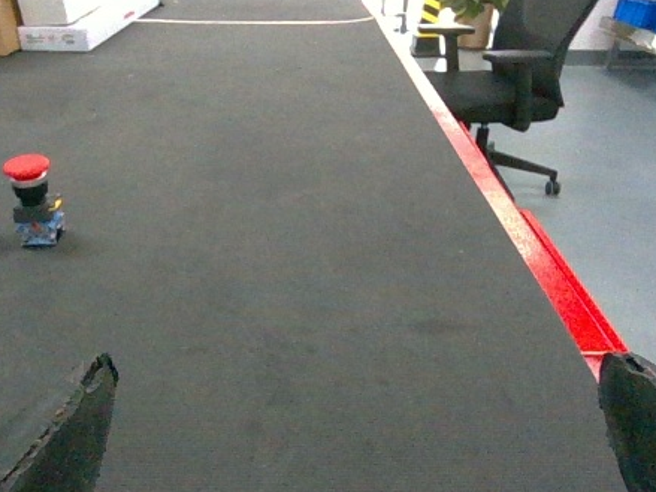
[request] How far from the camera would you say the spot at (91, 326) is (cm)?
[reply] Estimated at 44.1 cm.
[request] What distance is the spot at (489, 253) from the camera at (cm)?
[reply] That's 55.9 cm.
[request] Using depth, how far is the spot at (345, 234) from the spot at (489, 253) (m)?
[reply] It's about 0.134 m.
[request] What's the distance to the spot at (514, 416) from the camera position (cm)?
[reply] The depth is 38.6 cm.
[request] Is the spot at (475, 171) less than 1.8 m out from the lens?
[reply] Yes.
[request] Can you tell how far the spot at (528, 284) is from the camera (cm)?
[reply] Roughly 51.5 cm.
